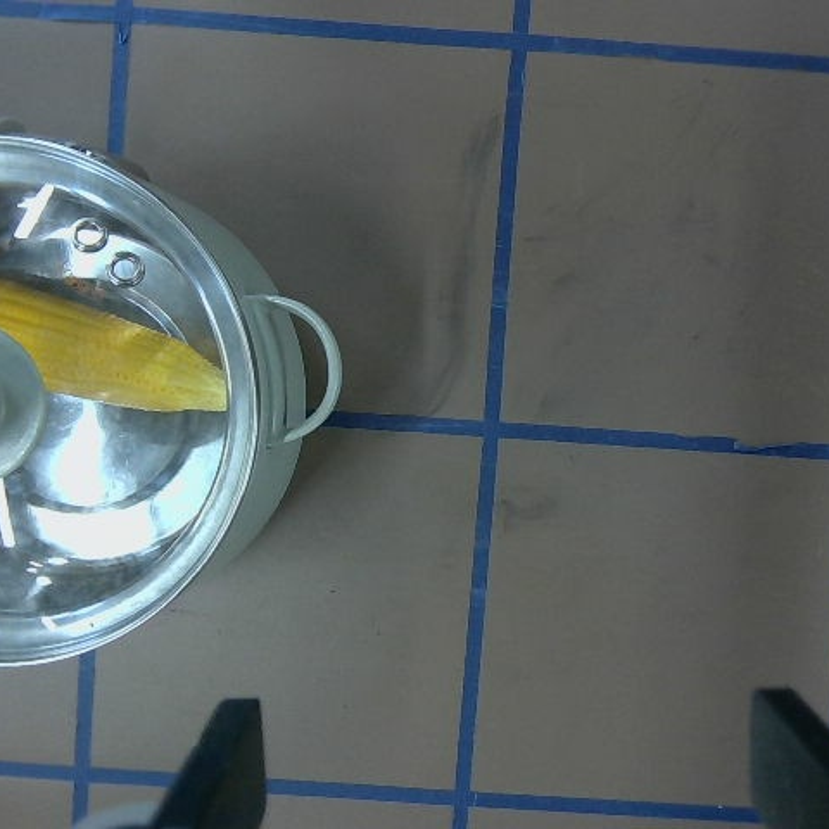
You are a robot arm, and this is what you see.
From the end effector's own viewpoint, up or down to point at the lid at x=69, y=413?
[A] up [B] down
A
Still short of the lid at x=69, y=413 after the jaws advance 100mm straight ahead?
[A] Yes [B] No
A
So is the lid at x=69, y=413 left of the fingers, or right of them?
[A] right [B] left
B
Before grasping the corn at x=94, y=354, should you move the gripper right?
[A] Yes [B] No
B
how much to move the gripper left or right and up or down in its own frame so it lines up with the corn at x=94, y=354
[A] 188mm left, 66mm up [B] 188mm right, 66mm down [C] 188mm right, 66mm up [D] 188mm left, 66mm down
A
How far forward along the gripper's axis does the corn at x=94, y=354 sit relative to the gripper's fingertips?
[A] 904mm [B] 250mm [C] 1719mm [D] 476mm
B
